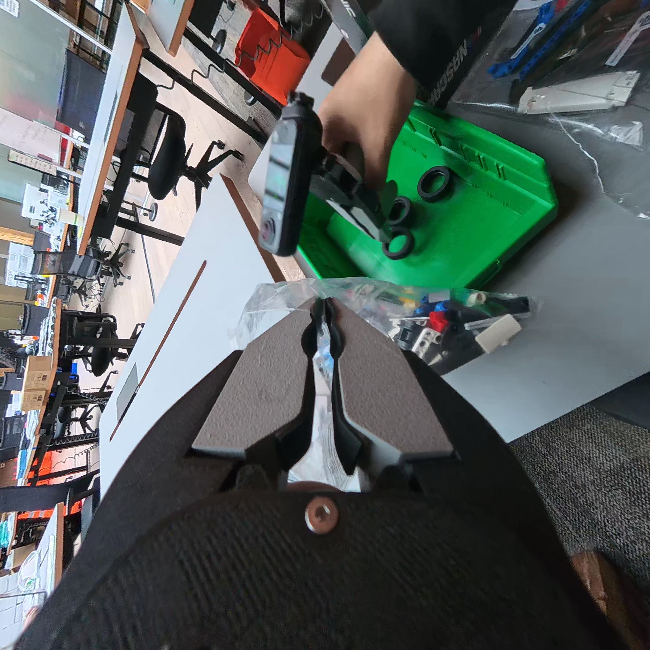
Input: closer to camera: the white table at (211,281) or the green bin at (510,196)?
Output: the green bin
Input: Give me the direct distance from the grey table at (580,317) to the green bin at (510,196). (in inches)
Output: 5.5in
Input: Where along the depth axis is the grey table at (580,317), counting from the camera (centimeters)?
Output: 26.2cm
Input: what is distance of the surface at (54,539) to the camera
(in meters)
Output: 1.660m
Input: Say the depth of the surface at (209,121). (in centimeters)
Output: 264.5cm
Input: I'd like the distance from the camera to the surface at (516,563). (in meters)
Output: 0.045m
